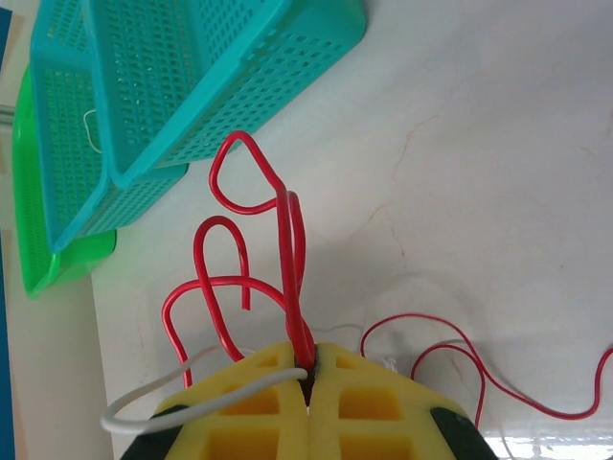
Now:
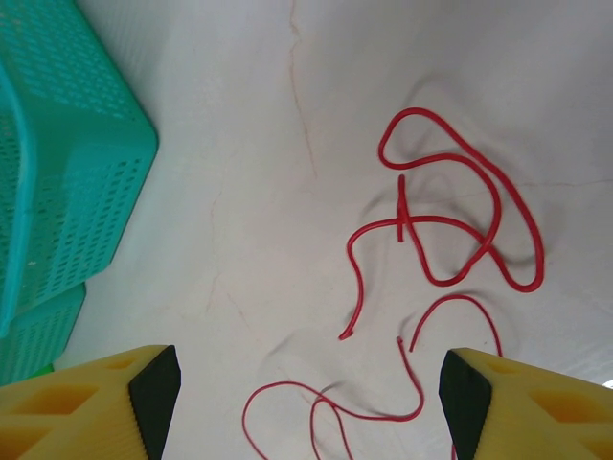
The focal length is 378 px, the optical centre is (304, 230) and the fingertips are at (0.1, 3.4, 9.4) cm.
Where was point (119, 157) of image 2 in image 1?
[328, 35]
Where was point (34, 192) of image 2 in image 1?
[257, 41]
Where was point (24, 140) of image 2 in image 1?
out of view
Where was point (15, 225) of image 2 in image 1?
[214, 72]
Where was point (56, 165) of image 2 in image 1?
[286, 20]
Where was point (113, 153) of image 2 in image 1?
[327, 29]
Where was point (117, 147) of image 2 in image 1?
[333, 24]
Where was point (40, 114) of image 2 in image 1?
out of view
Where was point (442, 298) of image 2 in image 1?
out of view
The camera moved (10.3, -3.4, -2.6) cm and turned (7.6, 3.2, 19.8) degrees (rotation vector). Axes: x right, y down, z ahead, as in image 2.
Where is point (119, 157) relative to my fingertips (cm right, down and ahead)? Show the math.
Match in image 1: (328, 35)
Lens distortion: small
With the camera's turn undone = (328, 35) rotated by (-7.6, -3.2, -19.8) degrees = (251, 100)
Shift in x = 251 − 119 = 132 px
Pixels from centre = 251 − 304 = -53 px
Depth = (focal length × move right − pixels from centre × move ahead) ÷ shift = (378 × 10.3 − (-53) × (-2.6)) ÷ 132 = (3893.4 − 137.8) ÷ 132 = 3755.6 ÷ 132 = 28.5 cm
Right of the camera ≈ -14.1 cm
Down from the camera ≈ -5.5 cm
Offset = (right, down, depth) − fingertips = (-14.1, -5.5, 28.5) − (0.1, 3.4, 9.4) = (-14.2, -8.9, 19.1) cm
Would the fingertips close on that exact spot? no
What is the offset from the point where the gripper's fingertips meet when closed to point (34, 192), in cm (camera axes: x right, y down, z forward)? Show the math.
Match in image 1: (257, 41)
Lens distortion: small
With the camera's turn undone = (257, 41) rotated by (-7.6, -3.2, -19.8) degrees = (188, 126)
Shift in x = 188 − 34 = 154 px
Pixels from centre = 188 − 304 = -116 px
Depth = (focal length × move right − pixels from centre × move ahead) ÷ shift = (378 × 10.3 − (-116) × (-2.6)) ÷ 154 = (3893.4 − 301.6) ÷ 154 = 3591.8 ÷ 154 = 23.3 cm
Right of the camera ≈ -16.9 cm
Down from the camera ≈ -2.4 cm
Offset = (right, down, depth) − fingertips = (-16.9, -2.4, 23.3) − (0.1, 3.4, 9.4) = (-17.0, -5.8, 13.9) cm
Would the fingertips close on that exact spot? no
